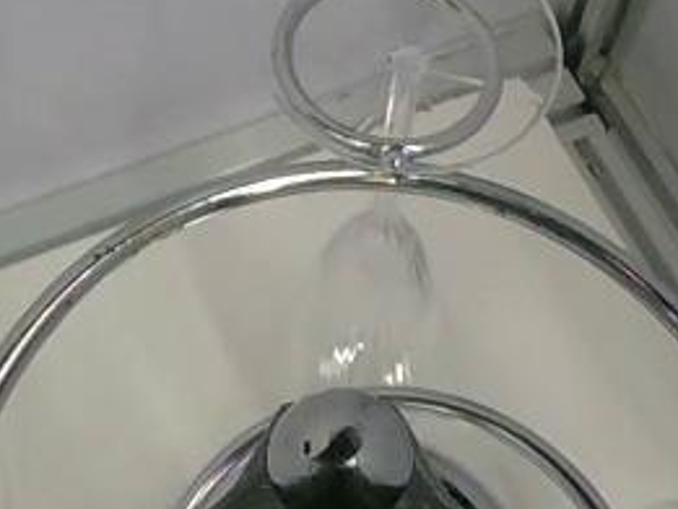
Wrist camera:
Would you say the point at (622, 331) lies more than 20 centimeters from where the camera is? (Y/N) Y.
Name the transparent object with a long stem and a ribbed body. It is a stemmed drinking glass, hanging upside down.
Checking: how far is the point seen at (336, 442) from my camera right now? Around 12.3 centimeters.
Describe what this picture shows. A clear stemmed glass hangs upside down from a shiny metal rack made of curved rods, with pale surfaces behind it.
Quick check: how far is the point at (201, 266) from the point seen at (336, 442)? Around 32.1 centimeters.
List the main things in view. Stemmed glass, curved metal rack, dark shiny rounded part, pale panels
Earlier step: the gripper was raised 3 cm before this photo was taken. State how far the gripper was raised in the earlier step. 3 cm
